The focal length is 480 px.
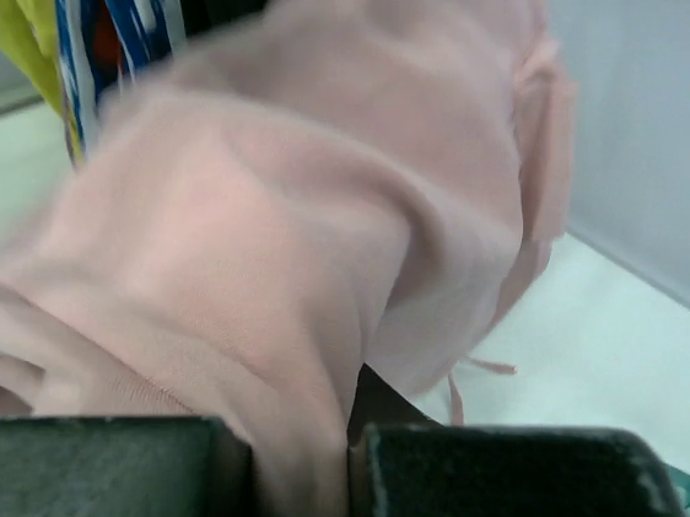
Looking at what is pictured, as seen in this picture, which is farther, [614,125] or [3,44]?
[614,125]

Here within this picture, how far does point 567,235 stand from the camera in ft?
2.01

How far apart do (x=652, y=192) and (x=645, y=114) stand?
90mm

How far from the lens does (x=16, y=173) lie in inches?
21.66

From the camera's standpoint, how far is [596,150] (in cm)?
57.2

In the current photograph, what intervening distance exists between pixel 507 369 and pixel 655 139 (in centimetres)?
29.8

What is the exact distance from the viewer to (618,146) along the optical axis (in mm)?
553

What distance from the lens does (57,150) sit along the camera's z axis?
0.58 meters

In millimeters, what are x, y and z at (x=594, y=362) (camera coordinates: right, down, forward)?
(251, 105, 490)

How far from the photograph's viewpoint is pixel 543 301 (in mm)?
535

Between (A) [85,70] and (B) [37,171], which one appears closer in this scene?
(A) [85,70]

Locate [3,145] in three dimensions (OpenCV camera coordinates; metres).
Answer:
(-0.427, -0.141, 0.579)

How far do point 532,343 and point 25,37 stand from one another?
60.3cm

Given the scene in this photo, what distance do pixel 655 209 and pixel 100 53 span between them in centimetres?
58.1

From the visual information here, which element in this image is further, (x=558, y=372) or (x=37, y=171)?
(x=37, y=171)

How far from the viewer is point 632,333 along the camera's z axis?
523 millimetres

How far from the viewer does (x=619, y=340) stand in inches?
20.23
